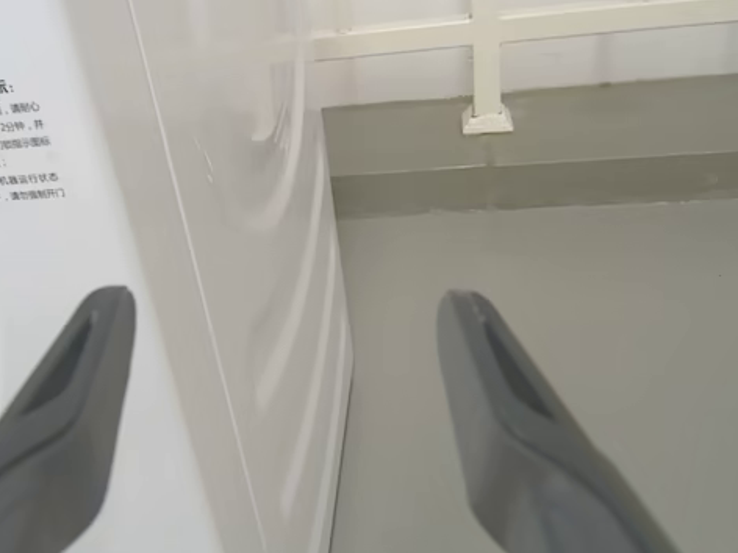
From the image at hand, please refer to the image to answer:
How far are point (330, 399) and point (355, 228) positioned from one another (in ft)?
1.621

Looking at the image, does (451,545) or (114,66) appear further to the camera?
(451,545)

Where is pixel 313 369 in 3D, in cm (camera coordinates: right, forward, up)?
(-4.7, 64.3, -7.8)

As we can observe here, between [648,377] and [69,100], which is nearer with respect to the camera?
[69,100]

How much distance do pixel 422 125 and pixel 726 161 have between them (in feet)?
1.469

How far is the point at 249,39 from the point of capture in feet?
1.529

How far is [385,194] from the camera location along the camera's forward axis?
1.189 meters

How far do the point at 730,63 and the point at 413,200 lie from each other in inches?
22.05

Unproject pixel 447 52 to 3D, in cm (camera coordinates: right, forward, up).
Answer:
(12.9, 127.1, 36.9)

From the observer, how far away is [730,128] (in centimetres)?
115.3

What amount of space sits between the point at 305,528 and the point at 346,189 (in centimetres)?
67.9

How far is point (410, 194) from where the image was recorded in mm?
1185

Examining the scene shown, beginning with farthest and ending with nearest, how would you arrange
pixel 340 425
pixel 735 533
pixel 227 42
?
pixel 340 425 → pixel 735 533 → pixel 227 42

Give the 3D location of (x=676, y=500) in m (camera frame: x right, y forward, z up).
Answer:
(0.267, 0.716, -0.197)

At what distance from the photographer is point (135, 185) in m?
0.283

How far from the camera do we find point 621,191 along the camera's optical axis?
1.146 metres

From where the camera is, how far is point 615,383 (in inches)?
33.61

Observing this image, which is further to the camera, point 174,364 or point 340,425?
point 340,425

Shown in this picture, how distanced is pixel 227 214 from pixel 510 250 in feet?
2.456

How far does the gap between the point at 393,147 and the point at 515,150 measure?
18.8 cm

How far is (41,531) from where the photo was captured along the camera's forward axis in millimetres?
73

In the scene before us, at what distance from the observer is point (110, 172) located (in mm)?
267

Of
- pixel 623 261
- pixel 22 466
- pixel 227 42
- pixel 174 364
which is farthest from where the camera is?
pixel 623 261
